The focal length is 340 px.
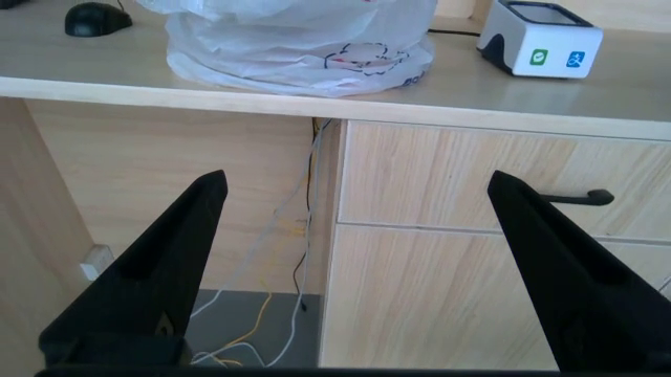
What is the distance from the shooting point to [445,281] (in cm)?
47.8

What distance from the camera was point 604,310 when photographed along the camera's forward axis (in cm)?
7.5

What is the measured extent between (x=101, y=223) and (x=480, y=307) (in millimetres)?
1123

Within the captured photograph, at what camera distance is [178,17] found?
0.269m

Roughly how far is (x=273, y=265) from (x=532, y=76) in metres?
0.960

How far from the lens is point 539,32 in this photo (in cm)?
37.9

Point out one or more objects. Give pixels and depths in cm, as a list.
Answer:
- bag (305, 42): 28.1 cm

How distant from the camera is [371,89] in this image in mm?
315

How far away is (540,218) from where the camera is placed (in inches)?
4.05

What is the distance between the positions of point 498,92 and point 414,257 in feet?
0.717

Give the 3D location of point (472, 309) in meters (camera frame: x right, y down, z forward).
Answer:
(0.205, 0.170, 0.518)

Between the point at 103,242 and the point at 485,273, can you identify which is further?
the point at 103,242

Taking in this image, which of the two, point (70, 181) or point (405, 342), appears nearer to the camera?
point (405, 342)

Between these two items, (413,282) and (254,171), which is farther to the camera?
(254,171)

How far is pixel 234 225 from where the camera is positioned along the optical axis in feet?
3.470

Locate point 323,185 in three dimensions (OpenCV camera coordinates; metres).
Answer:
(-0.034, -0.029, 0.917)

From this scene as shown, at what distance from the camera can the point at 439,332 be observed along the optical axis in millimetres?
553

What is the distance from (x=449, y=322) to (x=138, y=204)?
928mm
